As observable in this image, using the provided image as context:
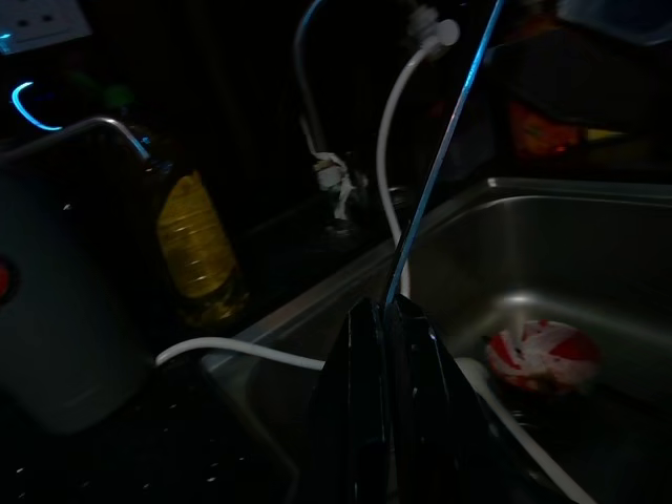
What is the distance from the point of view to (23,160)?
1.047 ft

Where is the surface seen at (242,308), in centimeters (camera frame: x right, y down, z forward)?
(-11.4, 6.8, 50.0)

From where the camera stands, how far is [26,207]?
0.321 meters

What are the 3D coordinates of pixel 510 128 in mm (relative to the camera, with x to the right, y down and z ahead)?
(274, -194, 679)

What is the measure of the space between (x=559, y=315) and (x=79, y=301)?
603 mm

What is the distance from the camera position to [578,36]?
22.67 inches

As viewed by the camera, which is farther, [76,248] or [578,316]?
[578,316]

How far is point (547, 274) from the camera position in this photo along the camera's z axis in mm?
634

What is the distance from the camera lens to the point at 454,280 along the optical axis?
2.057ft

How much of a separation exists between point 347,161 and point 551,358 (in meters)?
0.369

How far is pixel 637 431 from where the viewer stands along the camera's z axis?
459 mm

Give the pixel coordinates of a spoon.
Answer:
(441, 158)

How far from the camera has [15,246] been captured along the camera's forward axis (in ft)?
1.026

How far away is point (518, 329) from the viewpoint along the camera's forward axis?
589 mm

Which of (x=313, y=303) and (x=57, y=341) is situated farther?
(x=313, y=303)

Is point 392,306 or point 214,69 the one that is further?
point 214,69

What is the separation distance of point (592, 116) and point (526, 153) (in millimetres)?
102

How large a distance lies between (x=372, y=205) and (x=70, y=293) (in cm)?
37.4
